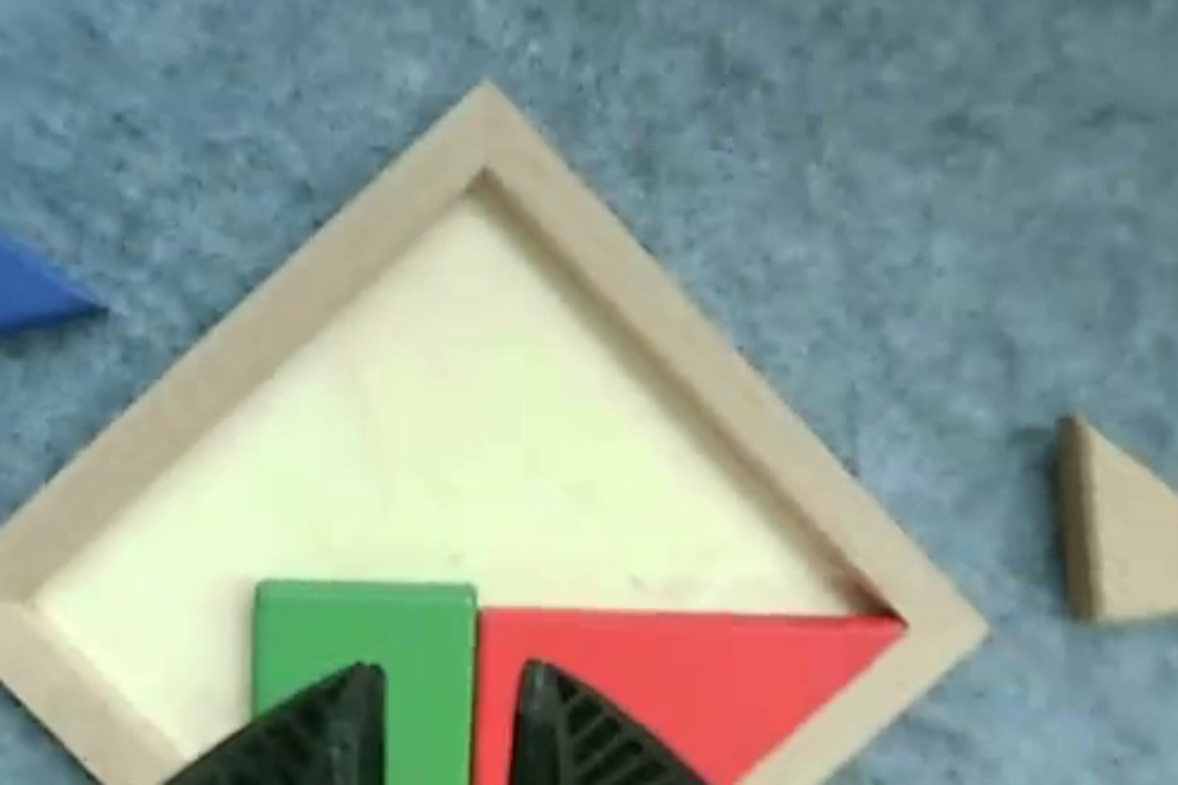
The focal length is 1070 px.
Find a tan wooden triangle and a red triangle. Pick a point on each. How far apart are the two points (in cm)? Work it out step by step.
Tan wooden triangle: at (1112, 523), depth ≈ 17.1 cm
Red triangle: at (692, 681), depth ≈ 17.2 cm
Difference in the image plane ≈ 7.1 cm
Depth difference = 17.2 - 17.1 = 0.1 cm
Total distance = sqrt(difference in the image plane^2 + depth difference^2) = sqrt(7.1^2 + 0.1^2) = 7.1 cm
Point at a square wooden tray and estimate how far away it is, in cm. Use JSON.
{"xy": [487, 132], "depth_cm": 16.9}
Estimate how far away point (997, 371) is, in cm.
18.0
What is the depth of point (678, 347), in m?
0.172
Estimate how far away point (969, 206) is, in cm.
17.9
